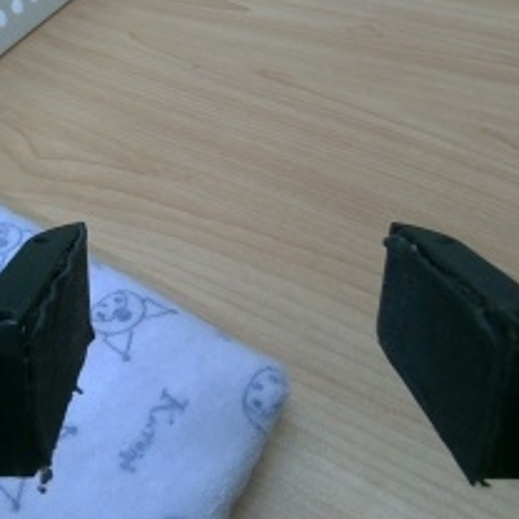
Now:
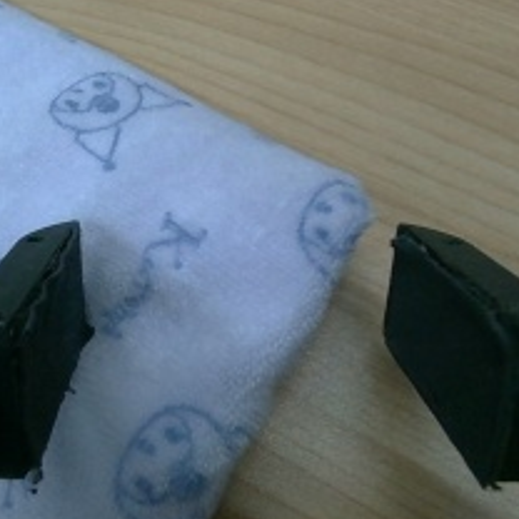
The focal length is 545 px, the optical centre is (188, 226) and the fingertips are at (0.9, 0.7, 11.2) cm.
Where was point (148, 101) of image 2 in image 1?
[149, 311]
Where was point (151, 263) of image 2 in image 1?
[154, 420]
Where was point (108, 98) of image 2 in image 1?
[124, 310]
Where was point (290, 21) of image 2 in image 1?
[244, 239]
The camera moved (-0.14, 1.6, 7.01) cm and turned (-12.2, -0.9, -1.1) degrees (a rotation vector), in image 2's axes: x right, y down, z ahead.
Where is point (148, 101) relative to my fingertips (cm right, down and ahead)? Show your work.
In image 1: (149, 311)
Lens distortion: small
Corrected for the turn = (149, 311) rotated by (12.2, 0.9, 1.1) degrees = (157, 194)
Parallax in y = 194 - 101 = 93 px
Pixels from centre = 194 - 226 = -32 px
Depth = (focal length · move down - pixels from centre · move ahead) / parallax = (545 · 1.6 - (-32) · 7.01) / 93 = (872 - (-224.32)) / 93 = 1096.32 / 93 = 11.8 cm
Right of the camera = (x - centre x) · depth / focal length = (148 - 188) · 11.8 / 545 = -0.9 cm
Down from the camera = (y - centre y) · depth / focal length = (101 - 226) · 11.8 / 545 = -2.7 cm
Offset = (right, down, depth) - fingertips = (-0.9, -2.7, 11.8) - (0.9, 0.7, 11.2) = (-1.8, -3.4, 0.6) cm
Between the fingers? no
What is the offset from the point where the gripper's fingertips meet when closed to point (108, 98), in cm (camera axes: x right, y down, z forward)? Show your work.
In image 1: (124, 310)
Lens distortion: small
Corrected for the turn = (124, 310) rotated by (12.2, 0.9, 1.1) degrees = (133, 192)
Parallax in y = 192 - 98 = 94 px
Pixels from centre = 192 - 226 = -34 px
Depth = (focal length · move down - pixels from centre · move ahead) / parallax = (545 · 1.6 - (-34) · 7.01) / 94 = (872 - (-238.34)) / 94 = 1110.34 / 94 = 11.8 cm
Right of the camera = (x - centre x) · depth / focal length = (108 - 188) · 11.8 / 545 = -1.7 cm
Down from the camera = (y - centre y) · depth / focal length = (98 - 226) · 11.8 / 545 = -2.8 cm
Offset = (right, down, depth) - fingertips = (-1.7, -2.8, 11.8) - (0.9, 0.7, 11.2) = (-2.6, -3.5, 0.6) cm
Between the fingers? no
